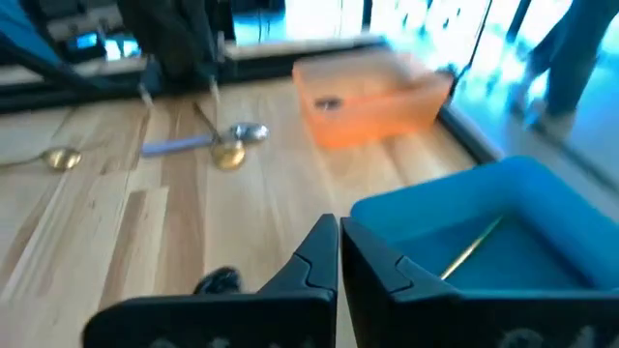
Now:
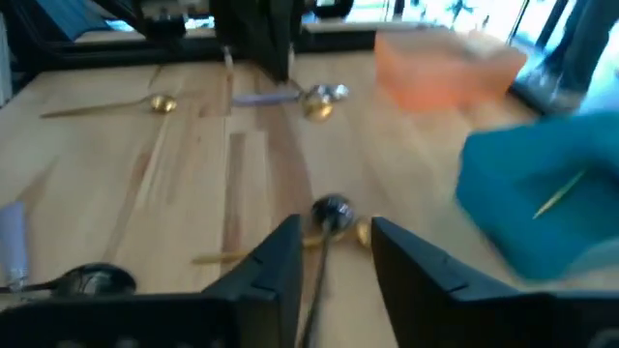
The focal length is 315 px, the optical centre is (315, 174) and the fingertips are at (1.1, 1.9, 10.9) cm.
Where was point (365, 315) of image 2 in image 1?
out of view
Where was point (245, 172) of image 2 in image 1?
[135, 242]
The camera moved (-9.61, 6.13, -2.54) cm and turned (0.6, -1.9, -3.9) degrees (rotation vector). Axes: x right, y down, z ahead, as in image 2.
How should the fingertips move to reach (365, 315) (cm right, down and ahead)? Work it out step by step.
In image 1: out of view, so can't triangulate
Depth by eye ≈ 22.9 cm
Right of the camera = (x - centre x) · depth / focal length = (365 - 315) · 22.9 / 315 = 3.6 cm
Down from the camera = (y - centre y) · depth / focal length = (315 - 174) · 22.9 / 315 = 10.3 cm
From the fingertips = (right, down, depth) - fingertips = (3.6, 10.3, 22.9) - (1.1, 1.9, 10.9) = (2.5, 8.4, 12.0) cm
Between the fingers? no
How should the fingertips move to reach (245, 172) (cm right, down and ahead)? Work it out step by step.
In image 1: (135, 242)
Lens distortion: small
Without the rotation = (135, 242) rotated by (-0.6, 1.9, 3.9) degrees = (144, 232)
Disparity in x = 144 - 245 = -101 px
Pixels from centre = 144 - 315 = -171 px
Depth = (focal length · move right - pixels from centre · move ahead) / disparity = (315 · (-9.61) - (-171) · (-2.54)) / (-101) = (-3027.15 - 434.34) / (-101) = -3461.49 / (-101) = 34.3 cm
Right of the camera = (x - centre x) · depth / focal length = (245 - 315) · 34.3 / 315 = -7.6 cm
Down from the camera = (y - centre y) · depth / focal length = (172 - 174) · 34.3 / 315 = -0.2 cm
From the fingertips = (right, down, depth) - fingertips = (-7.6, -0.2, 34.3) - (1.1, 1.9, 10.9) = (-8.7, -2.1, 23.4) cm
Between the fingers? no
